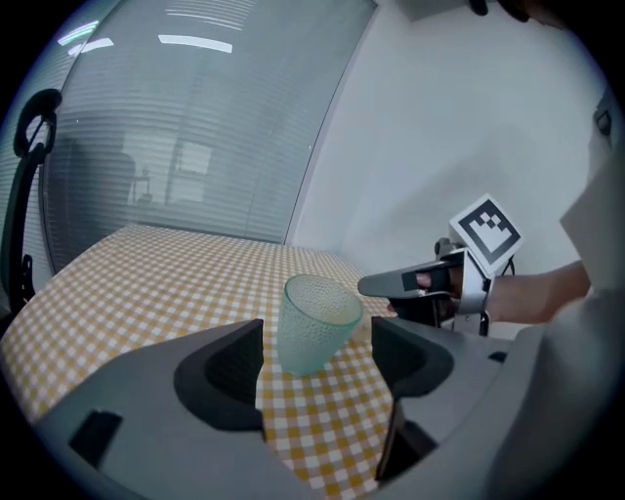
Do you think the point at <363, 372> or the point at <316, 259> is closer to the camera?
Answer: point at <363, 372>
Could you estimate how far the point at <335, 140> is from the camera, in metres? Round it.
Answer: 0.47
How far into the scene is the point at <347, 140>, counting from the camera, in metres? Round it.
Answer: 0.49
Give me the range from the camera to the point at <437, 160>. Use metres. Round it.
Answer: 0.35
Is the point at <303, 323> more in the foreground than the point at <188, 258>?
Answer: Yes
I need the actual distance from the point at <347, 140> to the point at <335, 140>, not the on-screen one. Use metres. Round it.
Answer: 0.05
